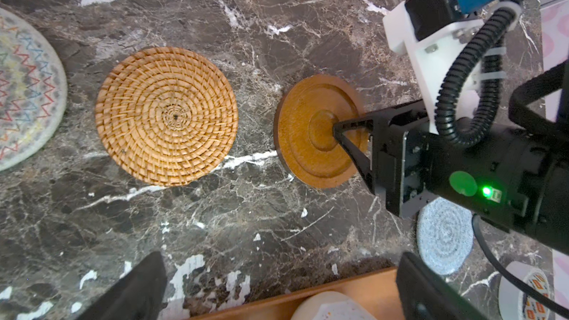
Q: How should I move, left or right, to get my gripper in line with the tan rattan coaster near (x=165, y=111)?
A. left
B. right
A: A. left
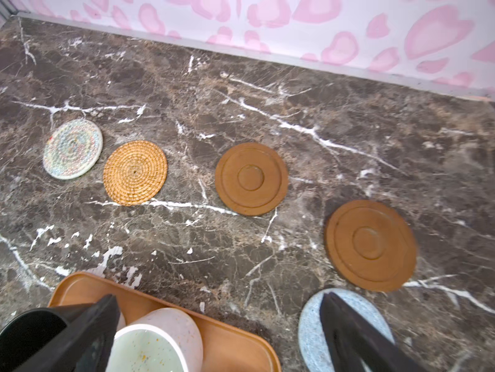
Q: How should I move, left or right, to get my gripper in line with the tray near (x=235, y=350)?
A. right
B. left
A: A. right
